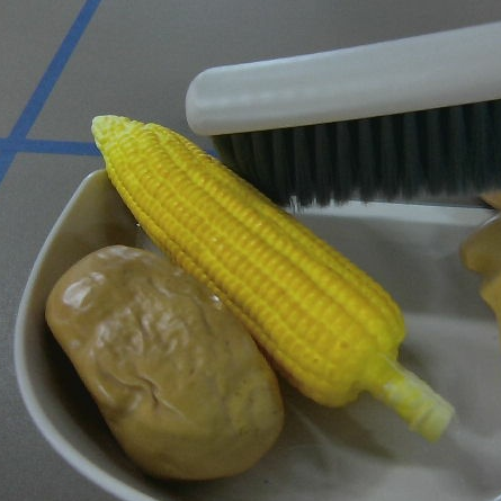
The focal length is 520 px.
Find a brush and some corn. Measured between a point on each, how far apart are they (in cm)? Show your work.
Brush: at (450, 112), depth ≈ 18.8 cm
Corn: at (330, 330), depth ≈ 17.5 cm
Gap in the image plane ≈ 8.8 cm
Depth gap = 18.8 - 17.5 = 1.3 cm
Distance = √(gap in the image plane² + depth gap²) = √(8.8² + 1.3²) = 8.9 cm
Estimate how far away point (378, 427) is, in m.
0.20
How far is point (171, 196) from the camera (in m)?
0.21
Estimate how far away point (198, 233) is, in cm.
19.8
